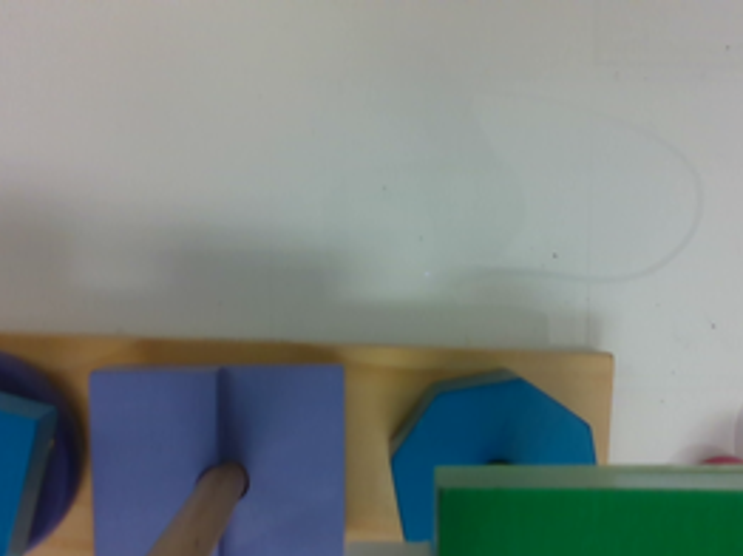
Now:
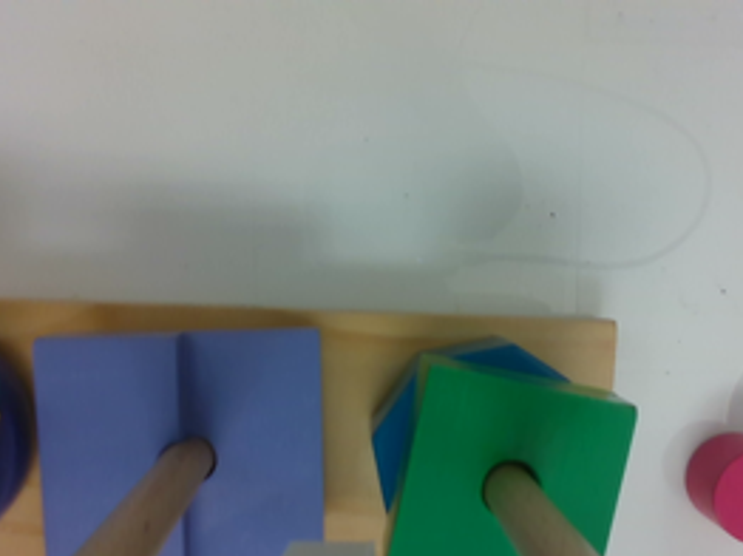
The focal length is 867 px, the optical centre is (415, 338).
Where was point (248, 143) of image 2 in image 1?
[277, 192]
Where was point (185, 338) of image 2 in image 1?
[224, 372]
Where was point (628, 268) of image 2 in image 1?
[625, 304]
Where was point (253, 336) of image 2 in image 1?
[283, 369]
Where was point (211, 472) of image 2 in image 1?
[244, 493]
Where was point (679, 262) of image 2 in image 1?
[672, 299]
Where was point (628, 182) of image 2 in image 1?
[624, 226]
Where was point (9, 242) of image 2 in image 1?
[61, 282]
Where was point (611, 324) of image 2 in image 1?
[608, 357]
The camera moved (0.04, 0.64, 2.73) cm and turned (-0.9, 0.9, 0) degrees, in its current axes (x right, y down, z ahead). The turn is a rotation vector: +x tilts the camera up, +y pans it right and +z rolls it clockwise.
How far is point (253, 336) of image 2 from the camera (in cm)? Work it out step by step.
Match in image 1: (283, 369)
Lens distortion: small
Without the rotation = (283, 369) rotated by (0.9, -0.9, 0) degrees = (269, 355)
Shift in y = 355 - 336 = 19 px
Pixels from centre = 355 - 338 = 17 px
Depth = (focal length × move down - pixels from centre × move ahead) / shift = (867 × 0.64 - 17 × 2.73) / 19 = (554.88 - 46.41) / 19 = 508.47 / 19 = 26.8 cm
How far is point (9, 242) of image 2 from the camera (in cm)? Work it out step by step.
Match in image 1: (61, 282)
Lens distortion: small
Without the rotation = (61, 282) rotated by (0.9, -0.9, 0) degrees = (45, 268)
Shift in x = 45 - 9 = 36 px
Pixels from centre = 45 - 415 = -370 px
Depth = (focal length × move right - pixels from centre × move ahead) / shift = (867 × 0.04 - (-370) × 2.73) / 36 = (34.68 - (-1010.1)) / 36 = 1044.78 / 36 = 29.0 cm
